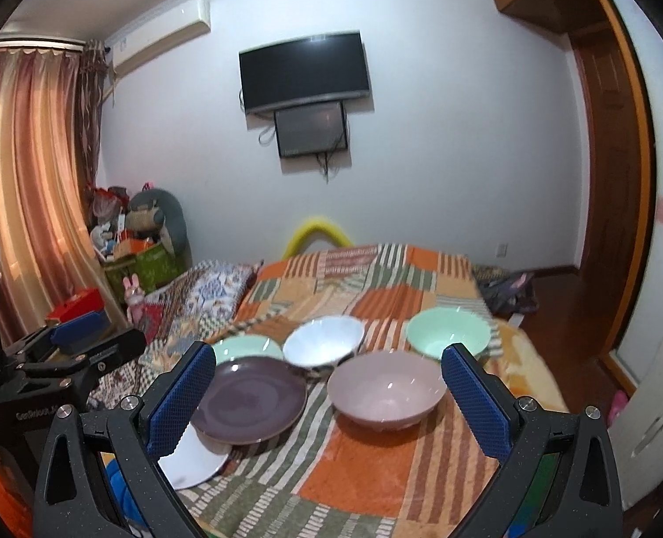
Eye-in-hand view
1. the depth at the surface at 534,362? Use meters. Digits only.
0.36
2. Is it the case that the surface at 243,399 lies farther from the camera than the surface at 402,220?
no
3. What's the straight distance from the surface at 243,399 over to the surface at 534,362? Use meters. Digits only.
0.50
4. What distance is the surface at 250,250 from the camera at? Use meters. Digits only.
1.73
5. what depth is the surface at 234,383 at
Use meters. Digits only.
0.41
6. Which one is closer to the lens, the surface at 435,139 or the surface at 209,228, in this image?
surface at 435,139
